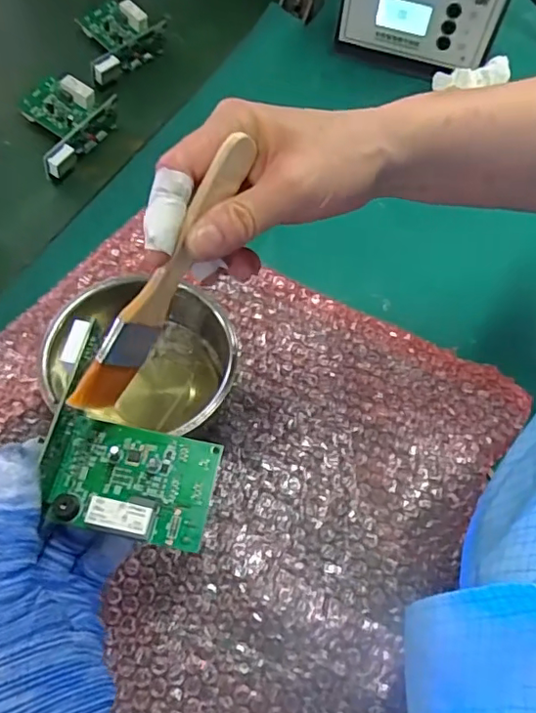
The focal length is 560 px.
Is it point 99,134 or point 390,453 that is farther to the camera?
point 99,134

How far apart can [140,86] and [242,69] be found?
11.4 centimetres

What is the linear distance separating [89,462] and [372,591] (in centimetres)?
20.0

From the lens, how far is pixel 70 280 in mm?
426

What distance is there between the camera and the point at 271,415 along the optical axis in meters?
0.416

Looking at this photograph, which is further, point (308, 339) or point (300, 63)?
point (300, 63)

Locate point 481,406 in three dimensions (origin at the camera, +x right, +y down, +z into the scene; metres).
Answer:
(0.159, 0.037, 0.412)

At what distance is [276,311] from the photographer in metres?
0.460

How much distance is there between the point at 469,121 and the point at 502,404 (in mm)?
225

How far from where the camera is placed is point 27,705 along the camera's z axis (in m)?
0.204

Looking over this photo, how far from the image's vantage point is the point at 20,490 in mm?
232

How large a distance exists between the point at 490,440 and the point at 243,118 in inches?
11.04

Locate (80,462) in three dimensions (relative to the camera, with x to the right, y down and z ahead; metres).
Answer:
(-0.095, 0.054, 0.282)

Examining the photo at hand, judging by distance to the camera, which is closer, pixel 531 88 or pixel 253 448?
pixel 531 88

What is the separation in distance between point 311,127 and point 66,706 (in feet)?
0.851

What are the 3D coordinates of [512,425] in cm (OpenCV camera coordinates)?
(17.8, 5.0, 40.5)

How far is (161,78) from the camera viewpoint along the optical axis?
60.8 cm

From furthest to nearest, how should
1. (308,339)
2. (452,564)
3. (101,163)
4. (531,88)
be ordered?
(101,163)
(308,339)
(452,564)
(531,88)

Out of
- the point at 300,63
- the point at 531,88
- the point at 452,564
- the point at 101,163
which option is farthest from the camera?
the point at 300,63

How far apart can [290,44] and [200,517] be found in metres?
0.557

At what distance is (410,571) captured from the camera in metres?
0.360

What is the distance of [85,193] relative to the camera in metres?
0.502

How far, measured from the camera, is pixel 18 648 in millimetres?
208
